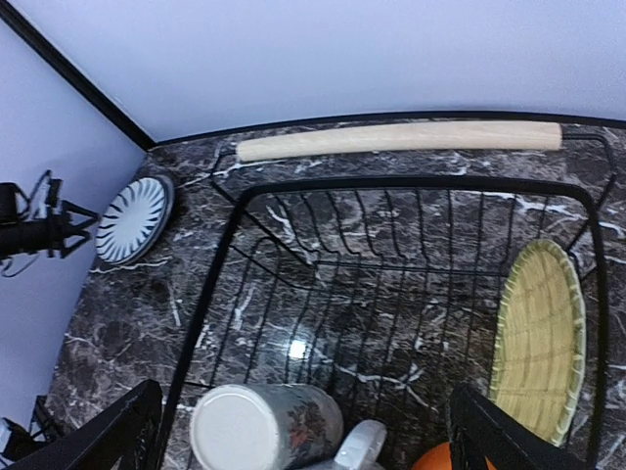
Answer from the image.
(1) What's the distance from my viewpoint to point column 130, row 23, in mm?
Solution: about 458 millimeters
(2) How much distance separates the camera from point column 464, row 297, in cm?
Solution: about 33 centimeters
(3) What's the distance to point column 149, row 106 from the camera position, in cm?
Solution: about 68 centimeters
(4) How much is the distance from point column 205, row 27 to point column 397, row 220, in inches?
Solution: about 16 inches
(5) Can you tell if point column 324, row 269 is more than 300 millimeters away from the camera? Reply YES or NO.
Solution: YES
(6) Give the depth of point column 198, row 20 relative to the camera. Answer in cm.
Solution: about 43 centimeters
